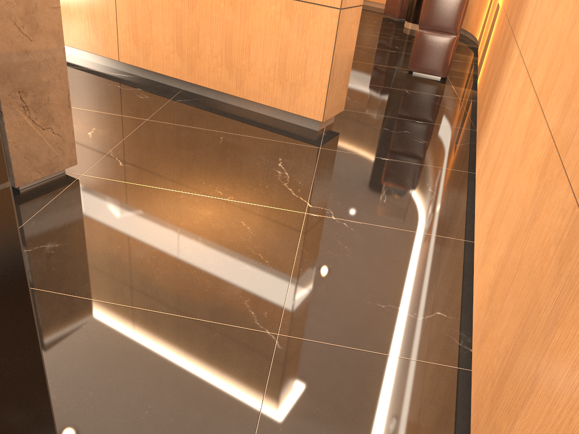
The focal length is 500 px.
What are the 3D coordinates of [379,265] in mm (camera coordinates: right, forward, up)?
(446, 2498, -244)

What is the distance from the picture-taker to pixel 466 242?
2.80 metres

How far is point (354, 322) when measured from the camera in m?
2.12

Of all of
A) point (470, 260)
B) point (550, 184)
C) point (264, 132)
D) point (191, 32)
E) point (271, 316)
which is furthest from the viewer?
point (191, 32)

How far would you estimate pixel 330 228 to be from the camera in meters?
2.76

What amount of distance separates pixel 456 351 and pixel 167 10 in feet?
11.7

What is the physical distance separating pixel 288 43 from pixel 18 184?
2.15 meters

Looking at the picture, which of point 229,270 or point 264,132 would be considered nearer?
point 229,270

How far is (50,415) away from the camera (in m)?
1.28

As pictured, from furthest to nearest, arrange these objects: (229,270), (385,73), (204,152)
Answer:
(385,73)
(204,152)
(229,270)

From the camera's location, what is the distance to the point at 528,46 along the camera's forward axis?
2568mm

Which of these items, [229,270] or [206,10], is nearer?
[229,270]

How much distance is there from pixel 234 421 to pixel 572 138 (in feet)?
4.33

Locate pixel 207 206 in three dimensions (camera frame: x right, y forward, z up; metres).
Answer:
(-0.46, 2.80, 0.06)

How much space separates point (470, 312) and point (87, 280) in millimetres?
1696

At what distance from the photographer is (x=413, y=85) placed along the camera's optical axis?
5.63m

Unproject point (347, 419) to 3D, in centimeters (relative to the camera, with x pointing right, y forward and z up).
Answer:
(20, 170, -69)

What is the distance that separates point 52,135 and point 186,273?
116 centimetres

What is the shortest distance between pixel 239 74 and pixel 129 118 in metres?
0.96

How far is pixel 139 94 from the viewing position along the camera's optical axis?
4274 mm

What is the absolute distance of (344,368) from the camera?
6.20 feet

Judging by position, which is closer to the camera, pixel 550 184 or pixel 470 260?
pixel 550 184

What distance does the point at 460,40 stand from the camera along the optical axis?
28.2 ft
